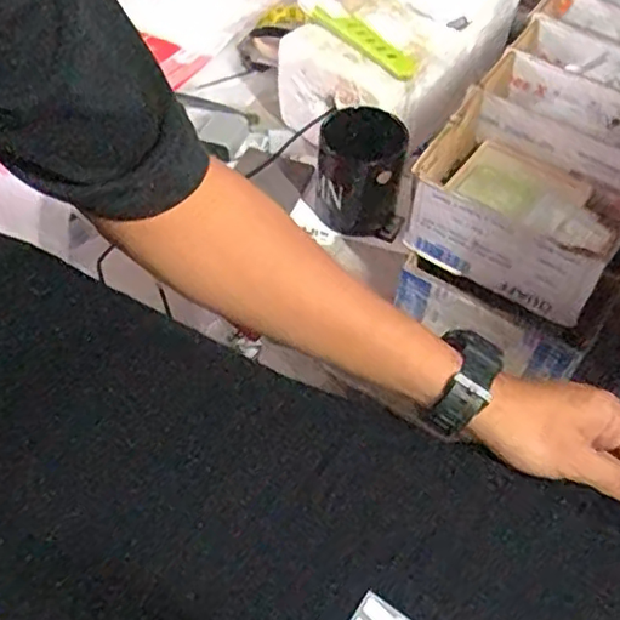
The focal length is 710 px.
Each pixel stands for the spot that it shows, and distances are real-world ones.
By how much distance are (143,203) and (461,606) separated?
0.298 m

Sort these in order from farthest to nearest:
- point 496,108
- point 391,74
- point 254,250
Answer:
point 391,74 > point 496,108 > point 254,250

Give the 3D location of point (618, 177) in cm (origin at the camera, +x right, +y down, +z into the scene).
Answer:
(24.8, -10.6, 56.3)

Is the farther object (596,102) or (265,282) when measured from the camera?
(596,102)

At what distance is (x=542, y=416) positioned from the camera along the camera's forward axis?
421 millimetres

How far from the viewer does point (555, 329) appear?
0.541 m

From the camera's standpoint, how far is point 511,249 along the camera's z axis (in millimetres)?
513

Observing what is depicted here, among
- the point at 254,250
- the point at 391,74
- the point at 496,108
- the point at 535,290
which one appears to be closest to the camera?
the point at 254,250

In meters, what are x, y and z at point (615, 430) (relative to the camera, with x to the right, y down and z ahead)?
(0.181, 0.071, 0.420)

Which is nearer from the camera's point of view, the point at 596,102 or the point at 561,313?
the point at 561,313

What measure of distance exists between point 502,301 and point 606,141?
0.154 meters

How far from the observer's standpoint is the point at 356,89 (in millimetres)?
676

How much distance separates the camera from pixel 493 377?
42.9cm

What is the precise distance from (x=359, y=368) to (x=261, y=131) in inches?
17.39

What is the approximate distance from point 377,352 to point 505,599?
0.541 ft

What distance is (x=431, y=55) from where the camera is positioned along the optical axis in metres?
0.686

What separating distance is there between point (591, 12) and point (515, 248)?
314mm

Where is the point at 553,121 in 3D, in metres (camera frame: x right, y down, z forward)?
(0.204, -0.157, 0.584)

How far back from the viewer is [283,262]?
408 millimetres

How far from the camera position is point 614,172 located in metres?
0.563

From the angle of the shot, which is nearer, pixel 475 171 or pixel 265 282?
pixel 265 282

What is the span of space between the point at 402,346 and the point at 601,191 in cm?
26.9

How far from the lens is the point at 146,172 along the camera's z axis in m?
0.366
